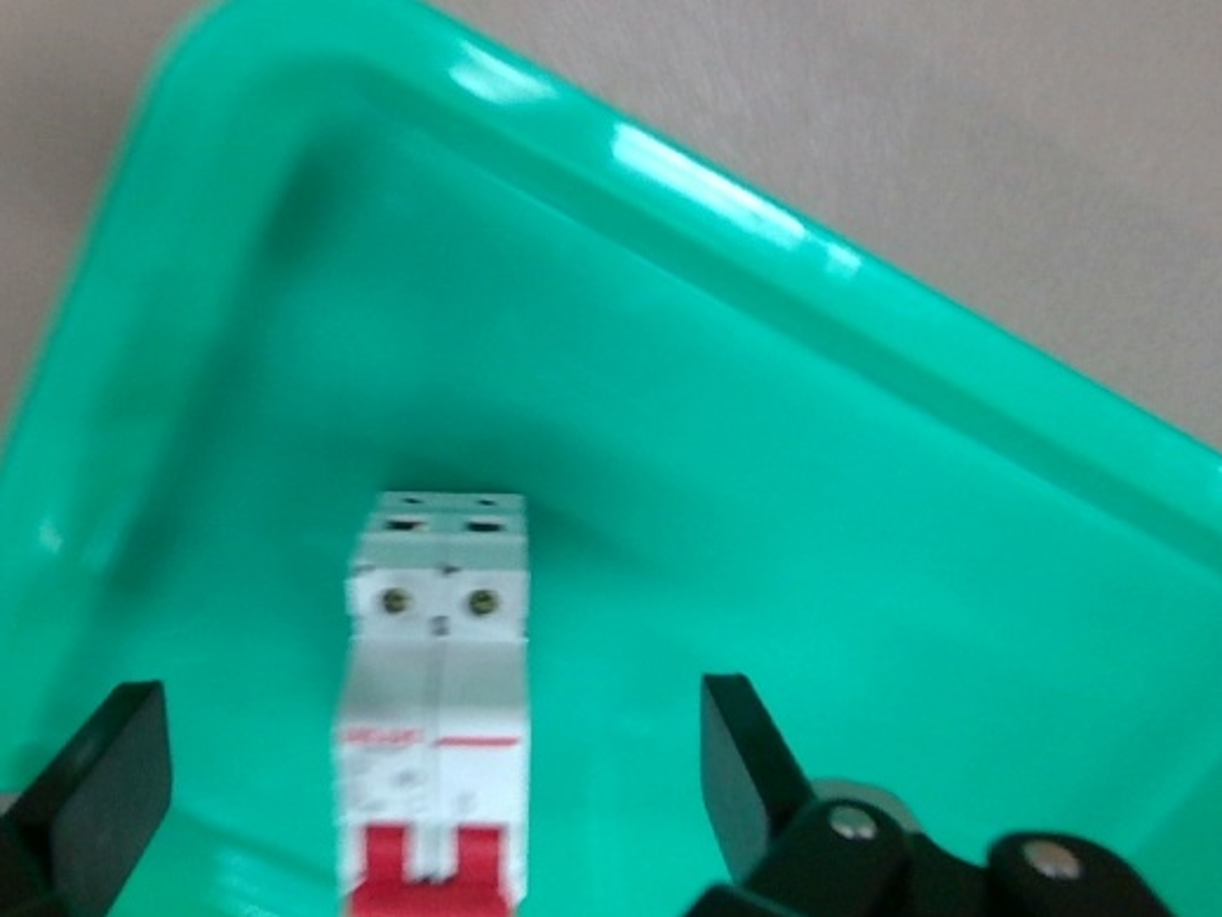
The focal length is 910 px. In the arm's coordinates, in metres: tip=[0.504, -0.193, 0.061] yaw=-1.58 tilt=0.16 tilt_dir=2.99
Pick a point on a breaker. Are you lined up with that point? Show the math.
Breaker: at (435, 734)
Where the gripper would land: (437, 666)
Gap right in the picture ~ 0.000 m
Gap up in the picture ~ -0.008 m
Picture right, in the arm's axes = (cos(yaw), sin(yaw)) = (cos(-1.58), sin(-1.58)) = (-0.009, -1.000)
Picture up, in the arm's axes = (-sin(yaw), cos(yaw)) = (1.000, -0.009)
Move = gap right * picture right + gap up * picture up = 0.000 * (-0.009, -1.000) + (-0.008) * (1.000, -0.009) = (-0.008, 0.000) m
Target = tip + move = (0.504, -0.193) + (-0.008, 0.000) = (0.496, -0.193) m
Length of the move = sqrt((-0.008)**2 + 0.000**2) = 0.008 m
Lined up (within 0.02 m)? 0.008 < 0.02, so yes
